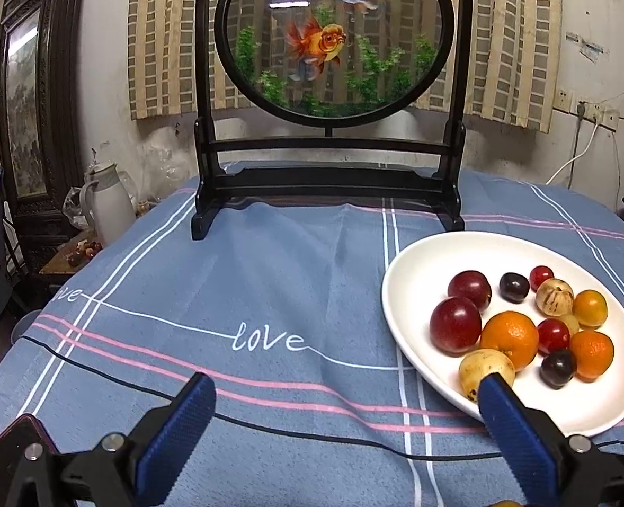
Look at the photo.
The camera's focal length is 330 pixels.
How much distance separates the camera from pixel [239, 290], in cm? It's roughly 30.5 cm from the lens.
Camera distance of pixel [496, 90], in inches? About 28.7 in from the camera.
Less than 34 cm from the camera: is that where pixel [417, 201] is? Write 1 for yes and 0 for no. 0
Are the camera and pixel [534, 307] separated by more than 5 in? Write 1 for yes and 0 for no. 1
